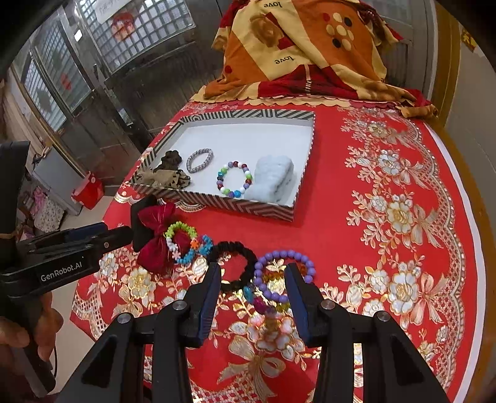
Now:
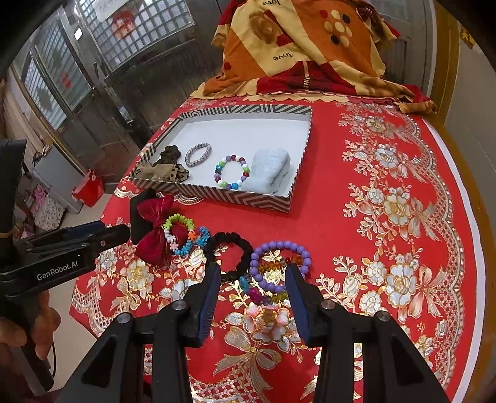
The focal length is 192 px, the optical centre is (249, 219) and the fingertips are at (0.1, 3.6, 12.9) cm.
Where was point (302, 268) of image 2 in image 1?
[306, 278]
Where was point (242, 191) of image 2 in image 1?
[245, 200]
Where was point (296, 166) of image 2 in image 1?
[300, 174]
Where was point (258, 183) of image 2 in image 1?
[261, 191]
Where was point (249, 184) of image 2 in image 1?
[252, 192]
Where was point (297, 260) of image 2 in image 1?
[301, 269]
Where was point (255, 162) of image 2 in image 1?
[258, 169]
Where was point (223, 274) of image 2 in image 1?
[227, 283]
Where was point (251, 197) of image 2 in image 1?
[255, 206]
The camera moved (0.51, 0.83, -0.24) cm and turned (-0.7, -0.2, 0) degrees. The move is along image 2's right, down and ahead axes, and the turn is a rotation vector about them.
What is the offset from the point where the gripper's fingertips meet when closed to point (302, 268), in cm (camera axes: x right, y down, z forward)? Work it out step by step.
In image 1: (306, 278)
Lens distortion: small
Corrected for the turn = (306, 278) rotated by (0.7, 0.2, 0) degrees = (307, 276)
Parallax in y = 276 - 268 = 8 px, too small to triangulate
Depth ≈ 19.5 cm
Right of the camera ≈ 5.7 cm
Down from the camera ≈ 5.2 cm
Offset = (right, down, depth) - fingertips = (5.7, 5.2, 19.5) - (0.1, 3.6, 12.9) = (5.6, 1.6, 6.6) cm
Would closing now pinch that exact spot? no
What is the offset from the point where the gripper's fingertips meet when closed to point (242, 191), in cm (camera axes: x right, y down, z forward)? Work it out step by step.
In image 1: (245, 200)
Lens distortion: small
Corrected for the turn = (245, 200) rotated by (0.7, 0.2, 0) degrees = (246, 198)
Parallax in y = 198 - 191 = 7 px, too small to triangulate
Depth ≈ 23.4 cm
Right of the camera = (x - centre x) * depth / focal length = (242 - 249) * 23.4 / 192 = -0.9 cm
Down from the camera = (y - centre y) * depth / focal length = (191 - 219) * 23.4 / 192 = -3.4 cm
Offset = (right, down, depth) - fingertips = (-0.9, -3.4, 23.4) - (0.1, 3.6, 12.9) = (-1.0, -7.0, 10.5) cm
Would closing now pinch that exact spot? no
